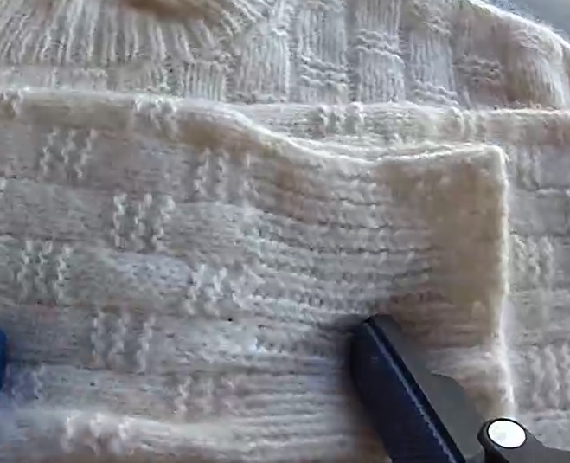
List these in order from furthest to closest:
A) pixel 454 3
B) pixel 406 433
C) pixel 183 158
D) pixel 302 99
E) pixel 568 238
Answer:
pixel 454 3 → pixel 302 99 → pixel 568 238 → pixel 183 158 → pixel 406 433

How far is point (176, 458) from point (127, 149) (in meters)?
0.067

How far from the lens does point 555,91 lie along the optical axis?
164mm

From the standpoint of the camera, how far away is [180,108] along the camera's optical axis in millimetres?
119

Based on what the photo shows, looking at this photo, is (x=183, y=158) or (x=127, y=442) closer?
(x=127, y=442)

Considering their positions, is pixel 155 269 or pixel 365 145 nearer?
pixel 155 269

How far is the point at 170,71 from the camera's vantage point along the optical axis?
0.521 feet

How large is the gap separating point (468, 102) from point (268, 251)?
0.308 feet

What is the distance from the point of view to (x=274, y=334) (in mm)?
106

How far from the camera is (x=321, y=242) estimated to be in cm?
11.3

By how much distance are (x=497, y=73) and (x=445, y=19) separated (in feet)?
0.096

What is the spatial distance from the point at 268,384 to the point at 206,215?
0.037 metres

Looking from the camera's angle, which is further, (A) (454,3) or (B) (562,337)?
(A) (454,3)

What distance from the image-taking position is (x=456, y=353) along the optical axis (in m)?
0.111

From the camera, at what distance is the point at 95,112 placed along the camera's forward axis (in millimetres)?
118

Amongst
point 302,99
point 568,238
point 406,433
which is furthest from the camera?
point 302,99

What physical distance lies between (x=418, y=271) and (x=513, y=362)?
0.038 m

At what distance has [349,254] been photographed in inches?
4.45

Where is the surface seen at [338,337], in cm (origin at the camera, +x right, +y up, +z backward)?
(1.2, -2.2, -10.9)

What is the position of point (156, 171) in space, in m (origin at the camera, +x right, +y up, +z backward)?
(-0.028, 0.013, -0.113)

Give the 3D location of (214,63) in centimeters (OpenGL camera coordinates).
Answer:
(-2.1, 5.3, -16.1)

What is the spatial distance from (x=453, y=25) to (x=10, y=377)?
7.03 inches

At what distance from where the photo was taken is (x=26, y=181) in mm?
112
